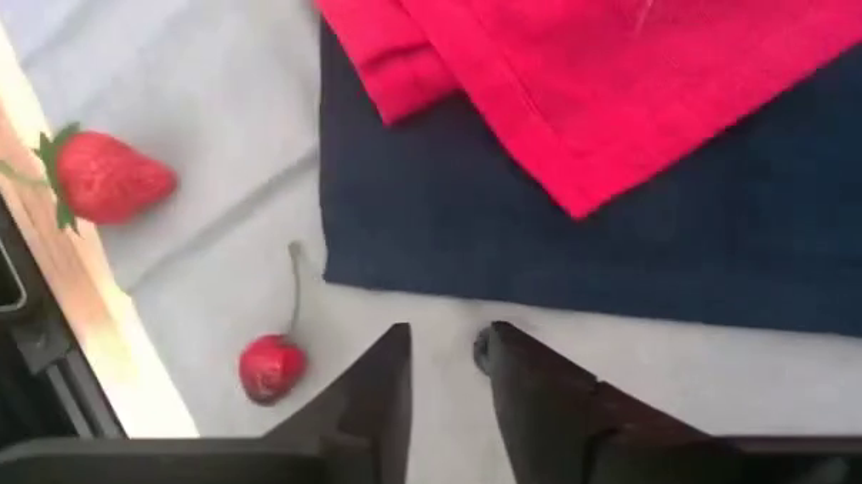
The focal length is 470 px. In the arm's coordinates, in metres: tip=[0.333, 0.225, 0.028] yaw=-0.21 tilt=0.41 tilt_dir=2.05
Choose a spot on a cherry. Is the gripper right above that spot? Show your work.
Cherry: at (273, 366)
Going straight down, the gripper lands at: (474, 314)
Gap right in the image ≈ -0.063 m
Gap up in the image ≈ -0.017 m
Image right, in the arm's axes = (cos(yaw), sin(yaw)) = (cos(-0.21), sin(-0.21)) = (0.978, -0.208)
Image up, in the arm's axes = (-sin(yaw), cos(yaw)) = (0.208, 0.978)
Move = gap right × image right + gap up × image up = -0.063 × (0.978, -0.208) + (-0.017) × (0.208, 0.978) = (-0.065, -0.004) m
Goal = tip + move = (0.333, 0.225) + (-0.065, -0.004) = (0.268, 0.221) m
Distance to move = √((-0.065)² + (-0.004)²) = 0.065 m
Lined up (within 0.02 m)? 0.065 ≥ 0.02, so no
